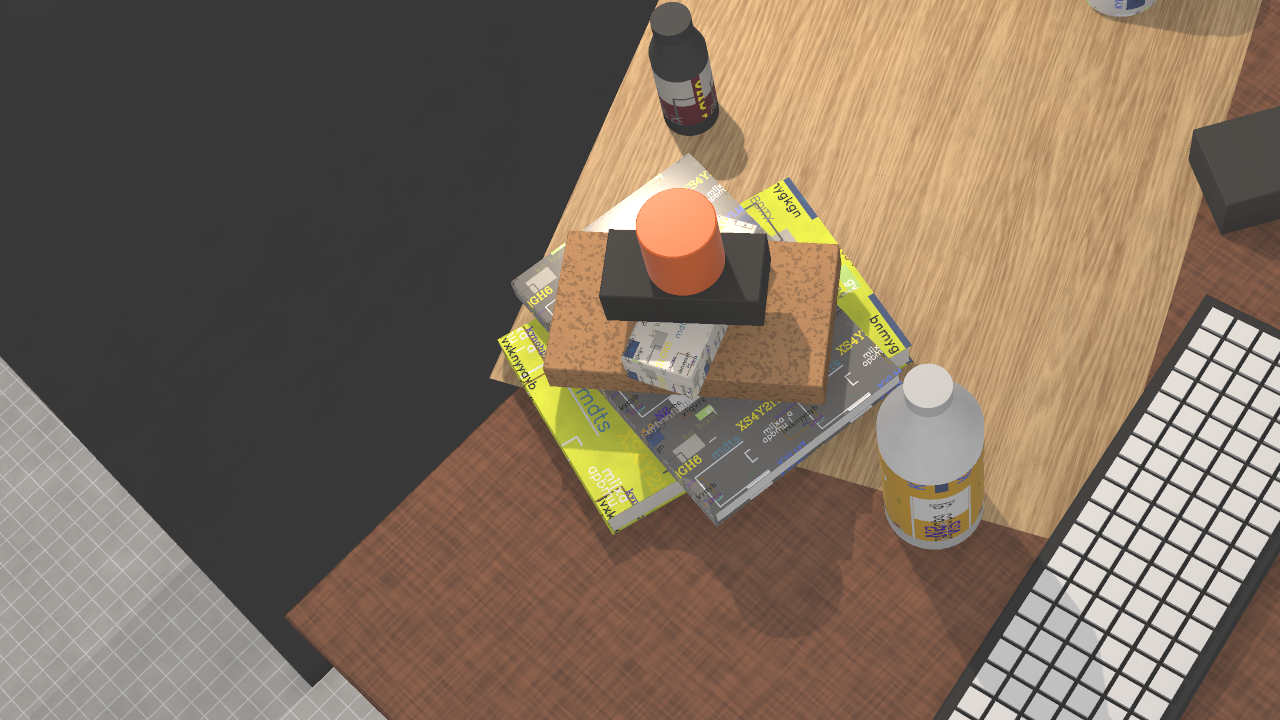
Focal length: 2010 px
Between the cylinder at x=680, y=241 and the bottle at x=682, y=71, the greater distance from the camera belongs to the bottle.
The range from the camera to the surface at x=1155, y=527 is 1.3 metres.
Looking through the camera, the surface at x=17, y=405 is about 2.4 metres away.
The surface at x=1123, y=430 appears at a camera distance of 1.4 metres.
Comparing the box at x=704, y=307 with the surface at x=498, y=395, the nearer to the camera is the box at x=704, y=307.
